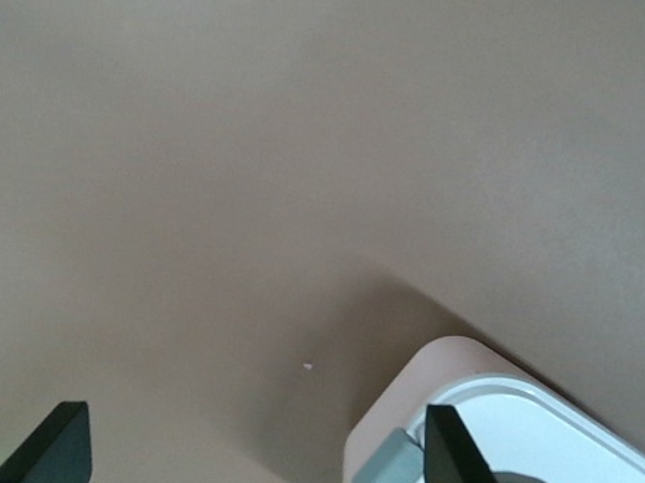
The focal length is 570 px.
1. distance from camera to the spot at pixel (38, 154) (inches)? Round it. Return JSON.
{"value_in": 21}
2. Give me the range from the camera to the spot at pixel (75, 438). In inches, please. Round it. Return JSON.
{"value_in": 6}
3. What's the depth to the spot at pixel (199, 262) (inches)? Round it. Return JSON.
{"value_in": 22}
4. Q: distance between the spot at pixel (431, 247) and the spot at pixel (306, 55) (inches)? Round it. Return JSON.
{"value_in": 9}
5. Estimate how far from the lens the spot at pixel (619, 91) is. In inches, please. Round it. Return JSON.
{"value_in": 21}
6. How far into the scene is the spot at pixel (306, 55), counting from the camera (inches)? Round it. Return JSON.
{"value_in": 20}
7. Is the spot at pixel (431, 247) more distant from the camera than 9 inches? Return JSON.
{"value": true}
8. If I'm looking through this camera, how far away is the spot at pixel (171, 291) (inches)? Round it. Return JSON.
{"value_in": 22}
